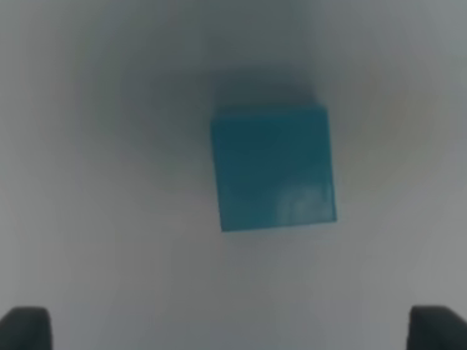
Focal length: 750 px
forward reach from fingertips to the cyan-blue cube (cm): 12.0
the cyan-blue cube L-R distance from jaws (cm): 1.5 right
